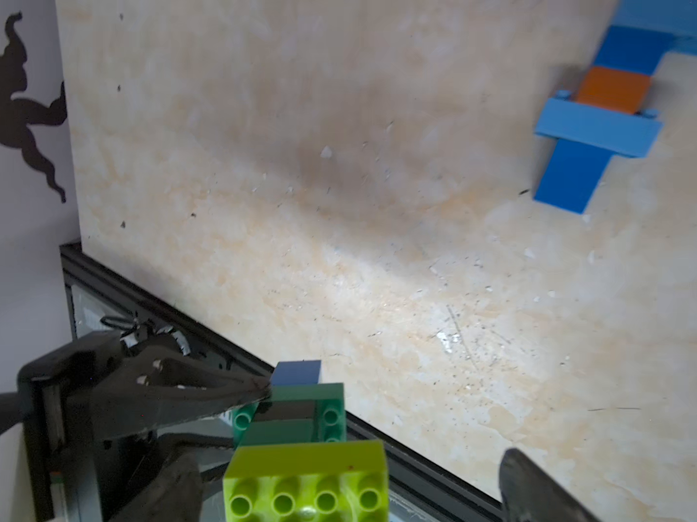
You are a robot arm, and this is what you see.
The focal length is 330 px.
Prompt: Distance, please: fingertips to the lime brick located at <306, 508>.
Response: Approximately 0.05 m

